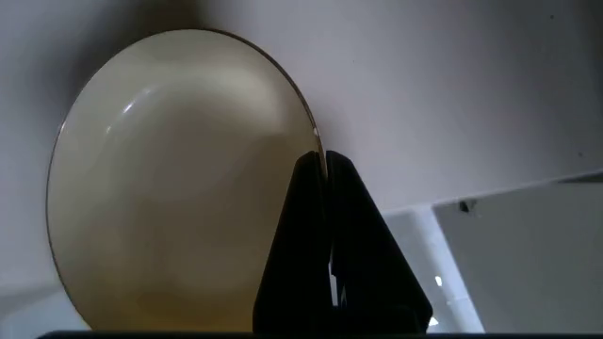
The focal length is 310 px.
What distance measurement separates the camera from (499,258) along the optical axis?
37.3 cm

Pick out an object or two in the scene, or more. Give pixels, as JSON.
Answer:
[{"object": "smaller bowl", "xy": [179, 179]}]
